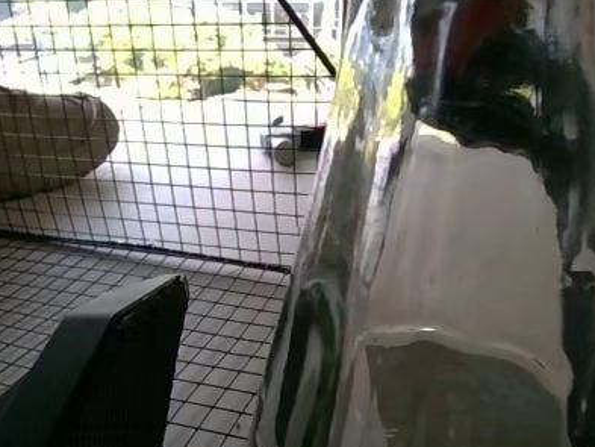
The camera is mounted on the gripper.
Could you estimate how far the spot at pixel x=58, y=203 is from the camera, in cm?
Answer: 45.8 cm
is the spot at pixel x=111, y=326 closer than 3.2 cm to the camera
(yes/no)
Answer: no
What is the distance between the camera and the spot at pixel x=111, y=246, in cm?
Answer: 38.5 cm
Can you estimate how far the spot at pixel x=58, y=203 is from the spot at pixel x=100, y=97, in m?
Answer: 0.114 m
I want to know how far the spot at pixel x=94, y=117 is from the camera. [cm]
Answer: 51.2 cm
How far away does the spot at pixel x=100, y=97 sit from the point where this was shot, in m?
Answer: 0.524 m
